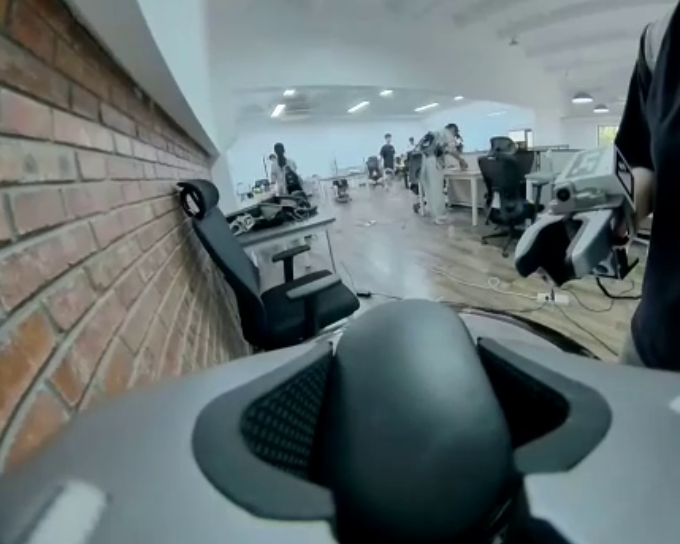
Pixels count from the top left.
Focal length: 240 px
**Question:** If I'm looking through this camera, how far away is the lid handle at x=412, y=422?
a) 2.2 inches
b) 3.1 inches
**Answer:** b)

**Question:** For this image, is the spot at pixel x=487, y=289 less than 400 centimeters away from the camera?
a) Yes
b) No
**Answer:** a)

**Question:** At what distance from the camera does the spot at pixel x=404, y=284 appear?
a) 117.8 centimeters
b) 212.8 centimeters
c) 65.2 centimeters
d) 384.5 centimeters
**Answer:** b)

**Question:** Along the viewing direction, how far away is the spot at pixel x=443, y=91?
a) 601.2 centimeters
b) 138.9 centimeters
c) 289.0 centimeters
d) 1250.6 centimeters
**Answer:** c)

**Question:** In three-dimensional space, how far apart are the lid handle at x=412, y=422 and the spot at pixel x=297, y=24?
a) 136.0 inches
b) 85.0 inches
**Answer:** a)

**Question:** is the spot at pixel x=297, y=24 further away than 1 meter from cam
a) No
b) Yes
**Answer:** b)

